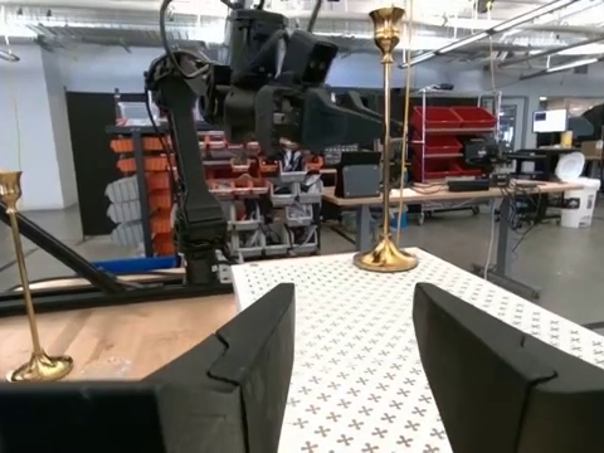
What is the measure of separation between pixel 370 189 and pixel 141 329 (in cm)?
193.7

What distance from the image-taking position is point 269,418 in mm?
76

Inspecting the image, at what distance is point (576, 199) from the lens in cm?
411.9

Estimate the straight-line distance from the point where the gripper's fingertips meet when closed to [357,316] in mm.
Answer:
196

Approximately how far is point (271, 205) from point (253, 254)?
11.82 inches

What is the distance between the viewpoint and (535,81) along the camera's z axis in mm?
5150

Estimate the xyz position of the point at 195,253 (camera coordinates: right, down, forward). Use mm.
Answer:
(-183, 47, 709)

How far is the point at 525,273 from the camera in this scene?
123.60 inches

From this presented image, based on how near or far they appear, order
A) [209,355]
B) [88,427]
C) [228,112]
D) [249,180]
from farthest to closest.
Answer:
1. [249,180]
2. [228,112]
3. [209,355]
4. [88,427]

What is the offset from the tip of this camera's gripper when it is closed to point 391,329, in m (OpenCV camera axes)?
(0.048, 0.051, 0.165)

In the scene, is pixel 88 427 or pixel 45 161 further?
pixel 45 161

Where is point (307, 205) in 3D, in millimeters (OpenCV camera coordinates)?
(34, -117, 2323)

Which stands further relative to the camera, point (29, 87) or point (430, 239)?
point (29, 87)

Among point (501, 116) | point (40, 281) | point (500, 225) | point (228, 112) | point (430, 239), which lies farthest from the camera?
point (501, 116)

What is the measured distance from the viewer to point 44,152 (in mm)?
4471

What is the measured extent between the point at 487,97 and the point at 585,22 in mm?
1410

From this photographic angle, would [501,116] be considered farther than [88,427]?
Yes

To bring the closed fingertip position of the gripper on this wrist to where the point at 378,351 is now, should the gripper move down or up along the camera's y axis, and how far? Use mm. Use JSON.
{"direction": "down", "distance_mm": 57}

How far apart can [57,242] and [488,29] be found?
5.558 meters

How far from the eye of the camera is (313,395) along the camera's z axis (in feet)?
0.670

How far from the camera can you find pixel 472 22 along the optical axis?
4.883 metres

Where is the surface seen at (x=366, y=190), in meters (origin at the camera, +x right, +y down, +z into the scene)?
(0.382, -0.209, 2.380)

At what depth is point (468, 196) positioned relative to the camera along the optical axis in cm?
252.8

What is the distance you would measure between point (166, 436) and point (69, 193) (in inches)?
208.25

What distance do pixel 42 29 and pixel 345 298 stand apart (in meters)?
5.397

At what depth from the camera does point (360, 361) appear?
23.4 cm

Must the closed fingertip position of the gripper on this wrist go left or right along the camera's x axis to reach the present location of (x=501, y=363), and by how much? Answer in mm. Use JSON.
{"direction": "right", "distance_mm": 18}
